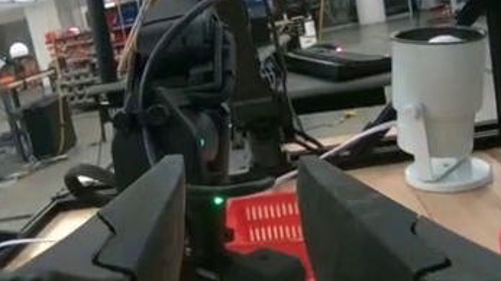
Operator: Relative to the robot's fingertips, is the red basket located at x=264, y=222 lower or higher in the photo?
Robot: Lower.
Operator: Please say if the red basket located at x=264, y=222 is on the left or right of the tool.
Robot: Right.
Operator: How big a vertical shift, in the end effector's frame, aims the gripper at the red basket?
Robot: 25.4 centimetres down.
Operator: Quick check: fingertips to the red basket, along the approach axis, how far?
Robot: 34.1 centimetres.
